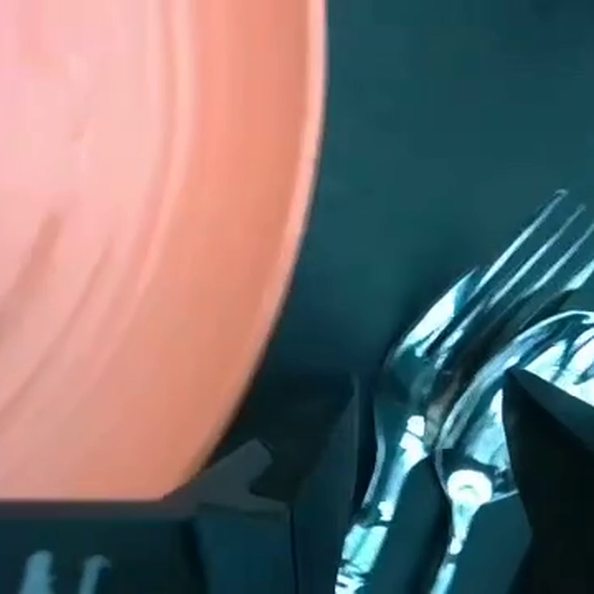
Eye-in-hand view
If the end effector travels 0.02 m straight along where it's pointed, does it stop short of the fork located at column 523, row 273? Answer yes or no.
Yes
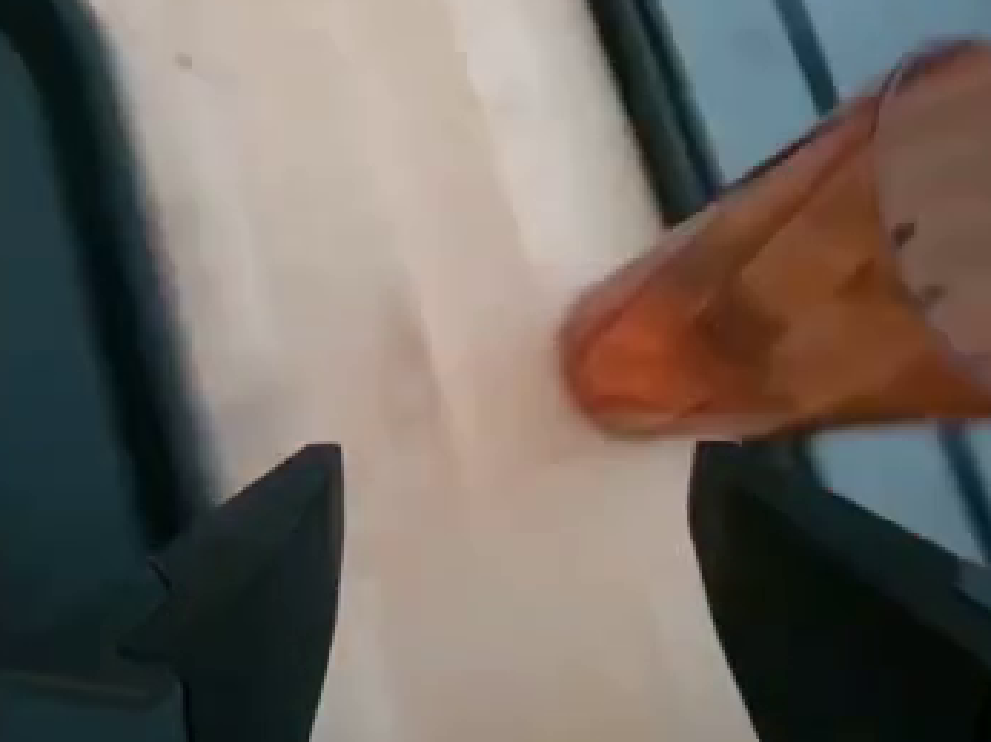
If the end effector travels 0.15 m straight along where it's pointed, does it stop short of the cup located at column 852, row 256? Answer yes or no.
No
